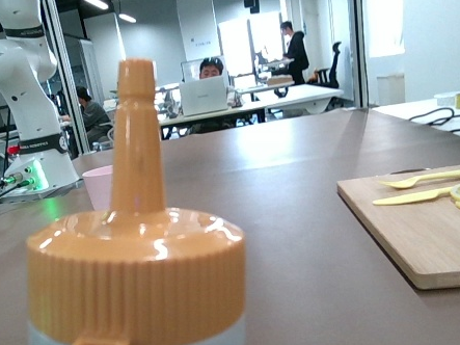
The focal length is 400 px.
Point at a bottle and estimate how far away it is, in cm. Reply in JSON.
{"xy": [136, 283], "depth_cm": 7.9}
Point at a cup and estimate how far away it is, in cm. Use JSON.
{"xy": [98, 179], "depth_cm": 50.7}
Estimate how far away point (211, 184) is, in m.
0.86
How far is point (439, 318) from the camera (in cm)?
31.5
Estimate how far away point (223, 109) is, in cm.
285.2
